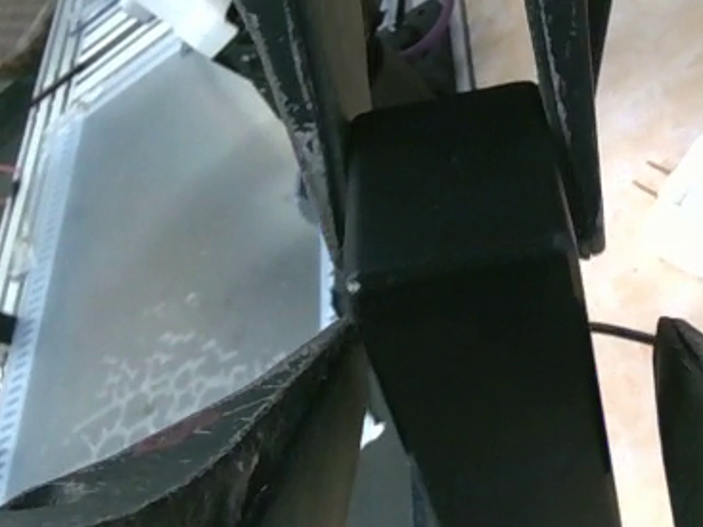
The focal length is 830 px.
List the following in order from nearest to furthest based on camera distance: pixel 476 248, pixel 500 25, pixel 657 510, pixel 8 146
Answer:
pixel 476 248 < pixel 657 510 < pixel 500 25 < pixel 8 146

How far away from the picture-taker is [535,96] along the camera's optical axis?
126 millimetres

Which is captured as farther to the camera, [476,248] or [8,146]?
[8,146]

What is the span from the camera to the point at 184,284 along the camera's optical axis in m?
0.665

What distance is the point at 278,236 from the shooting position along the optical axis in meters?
0.603

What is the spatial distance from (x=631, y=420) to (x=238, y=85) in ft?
1.587

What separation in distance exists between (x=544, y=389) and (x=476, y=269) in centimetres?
2.1

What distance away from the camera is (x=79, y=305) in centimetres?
76.6

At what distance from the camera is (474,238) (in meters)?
0.105

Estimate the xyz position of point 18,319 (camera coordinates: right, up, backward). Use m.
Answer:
(-0.296, -0.049, -0.841)

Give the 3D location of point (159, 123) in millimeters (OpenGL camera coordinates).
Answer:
(-169, 129, -806)

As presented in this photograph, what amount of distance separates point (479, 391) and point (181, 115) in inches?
27.77

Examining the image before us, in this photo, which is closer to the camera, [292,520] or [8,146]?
[292,520]

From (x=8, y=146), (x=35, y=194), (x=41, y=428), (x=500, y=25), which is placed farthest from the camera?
(x=8, y=146)

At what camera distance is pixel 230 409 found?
11.2cm

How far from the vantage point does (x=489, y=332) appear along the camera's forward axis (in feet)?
0.356

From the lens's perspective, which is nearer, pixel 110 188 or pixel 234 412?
pixel 234 412

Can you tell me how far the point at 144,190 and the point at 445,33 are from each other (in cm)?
33.6

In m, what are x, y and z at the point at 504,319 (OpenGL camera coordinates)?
(0.020, -0.007, -0.107)

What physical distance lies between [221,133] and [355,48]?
22.79 inches

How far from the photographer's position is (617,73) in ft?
1.454

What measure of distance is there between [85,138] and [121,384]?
1.101 feet

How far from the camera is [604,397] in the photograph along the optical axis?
14.81 inches
